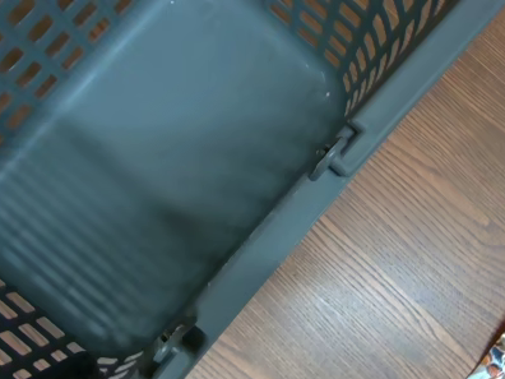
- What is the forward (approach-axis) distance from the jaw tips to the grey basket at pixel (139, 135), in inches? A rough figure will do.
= 13
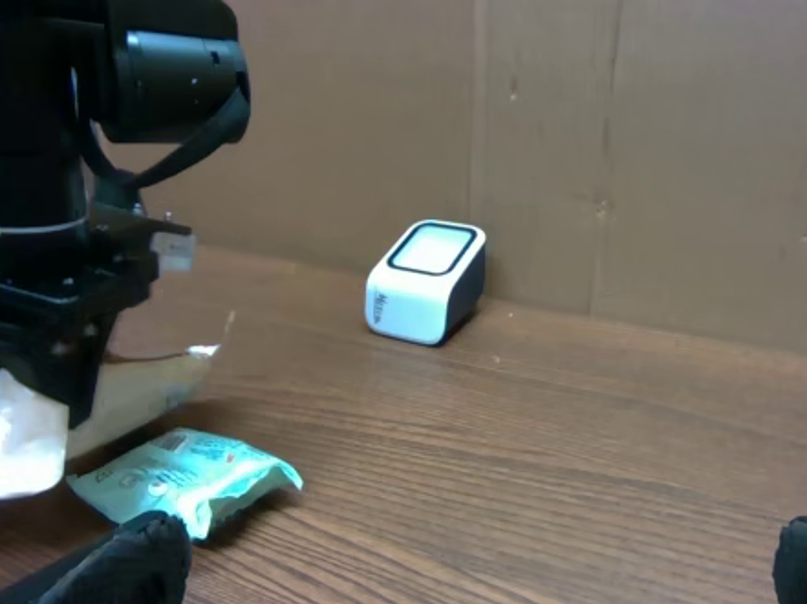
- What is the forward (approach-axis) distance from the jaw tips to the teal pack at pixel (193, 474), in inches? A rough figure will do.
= 8
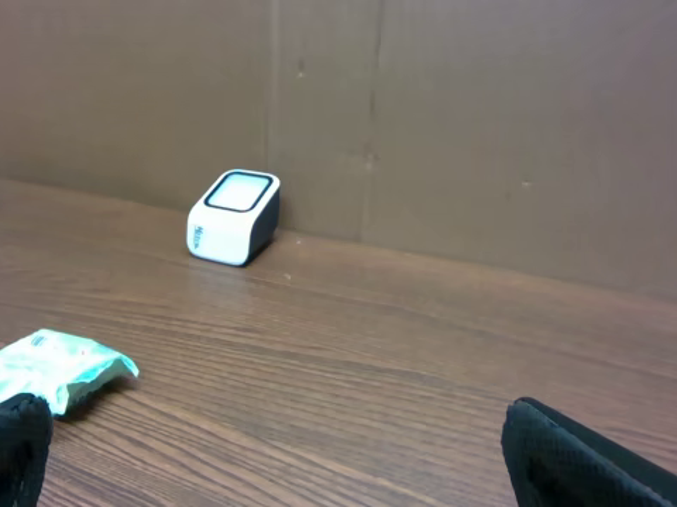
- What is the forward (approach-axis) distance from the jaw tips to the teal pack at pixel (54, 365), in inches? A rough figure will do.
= 8
